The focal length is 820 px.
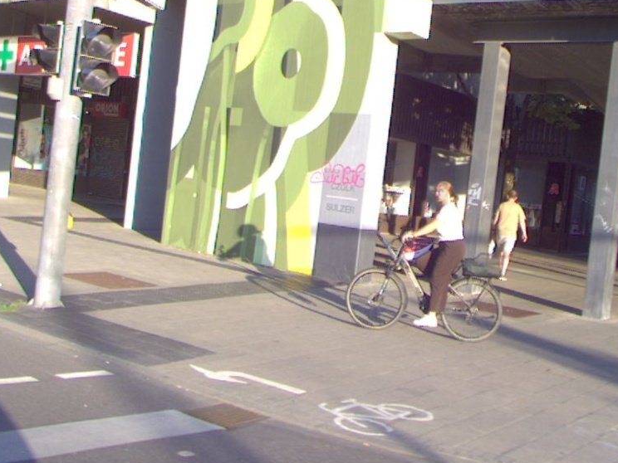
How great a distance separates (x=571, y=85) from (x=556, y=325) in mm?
8358

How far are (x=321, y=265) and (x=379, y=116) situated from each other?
8.66 feet

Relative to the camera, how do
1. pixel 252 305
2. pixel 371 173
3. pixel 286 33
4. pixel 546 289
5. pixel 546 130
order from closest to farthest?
1. pixel 252 305
2. pixel 371 173
3. pixel 286 33
4. pixel 546 289
5. pixel 546 130

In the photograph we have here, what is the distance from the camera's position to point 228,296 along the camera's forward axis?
37.8ft

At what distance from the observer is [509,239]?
52.9 ft

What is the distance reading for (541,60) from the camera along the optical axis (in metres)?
16.1

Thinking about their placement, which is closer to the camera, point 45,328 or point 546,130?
point 45,328

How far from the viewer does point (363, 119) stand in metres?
13.5

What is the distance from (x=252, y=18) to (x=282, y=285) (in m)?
5.15

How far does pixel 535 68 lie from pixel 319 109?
5.62 m

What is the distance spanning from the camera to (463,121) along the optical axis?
29.1m

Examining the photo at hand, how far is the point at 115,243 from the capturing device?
16.6 metres

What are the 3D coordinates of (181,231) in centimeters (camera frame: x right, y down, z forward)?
(-249, -1, 1621)

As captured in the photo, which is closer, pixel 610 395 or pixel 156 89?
pixel 610 395

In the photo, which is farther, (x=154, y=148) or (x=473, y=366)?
(x=154, y=148)

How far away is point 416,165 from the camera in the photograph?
2717cm

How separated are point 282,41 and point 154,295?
5729mm

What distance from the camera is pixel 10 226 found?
57.7 feet

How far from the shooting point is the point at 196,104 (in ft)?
52.6

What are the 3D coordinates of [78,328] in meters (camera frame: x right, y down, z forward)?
(-2.40, 0.97, 8.71)

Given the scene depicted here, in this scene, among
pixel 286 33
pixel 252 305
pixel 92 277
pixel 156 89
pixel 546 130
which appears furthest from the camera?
pixel 546 130

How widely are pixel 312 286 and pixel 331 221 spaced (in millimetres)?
1310

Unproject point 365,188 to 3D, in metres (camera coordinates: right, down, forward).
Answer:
(0.93, -0.69, 13.46)
